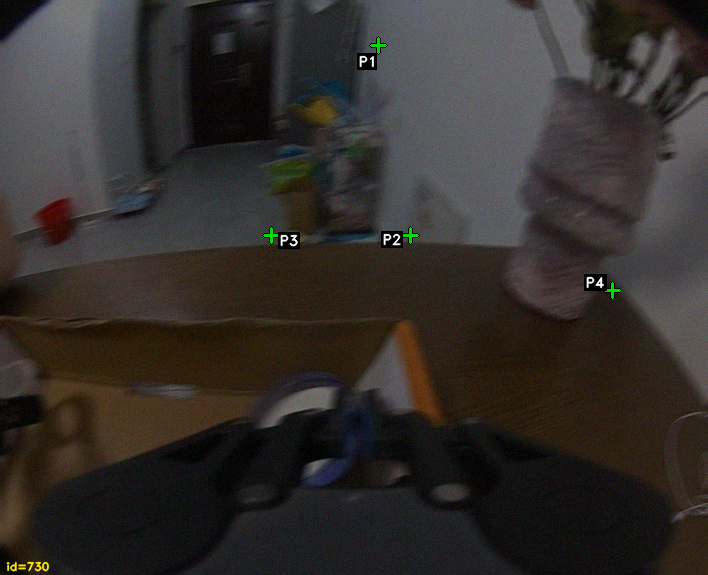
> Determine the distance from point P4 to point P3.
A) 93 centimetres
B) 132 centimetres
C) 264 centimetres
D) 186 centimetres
D
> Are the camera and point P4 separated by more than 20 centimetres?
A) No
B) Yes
B
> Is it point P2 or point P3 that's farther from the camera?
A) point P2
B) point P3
B
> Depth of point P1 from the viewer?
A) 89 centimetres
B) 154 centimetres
B
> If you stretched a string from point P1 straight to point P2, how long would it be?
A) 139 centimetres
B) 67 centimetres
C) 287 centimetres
A
